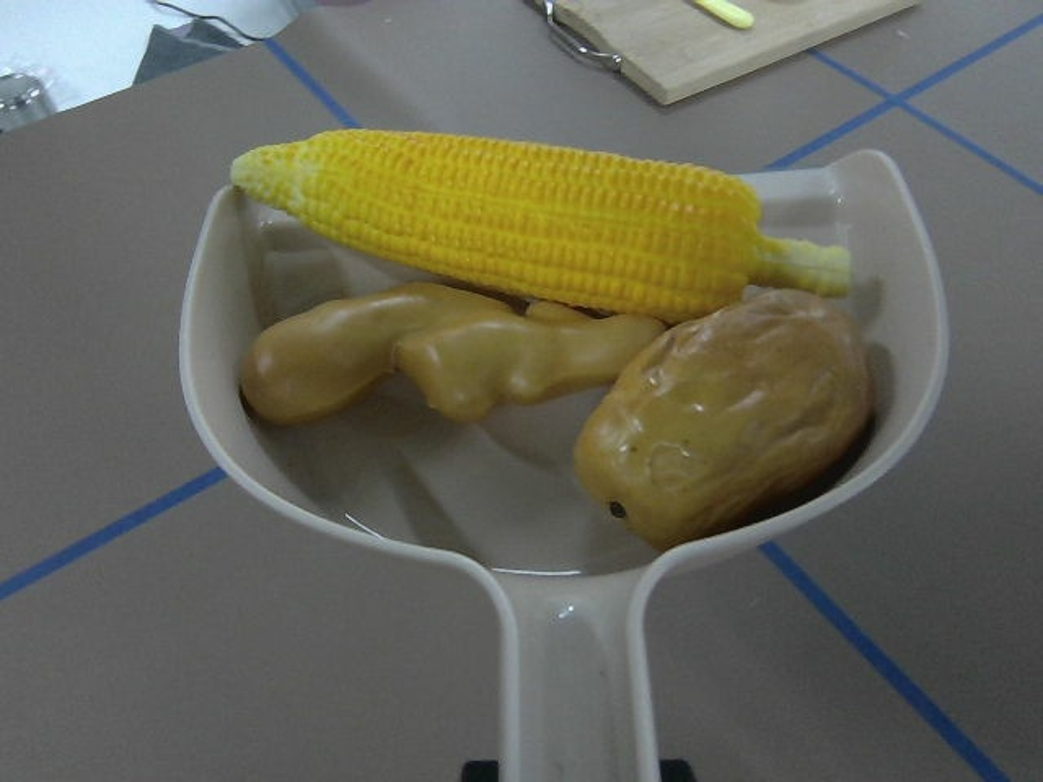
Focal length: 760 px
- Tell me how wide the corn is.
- 47 mm, roughly.
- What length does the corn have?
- That's around 190 mm.
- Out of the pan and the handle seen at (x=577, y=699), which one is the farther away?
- The pan is the farther one.
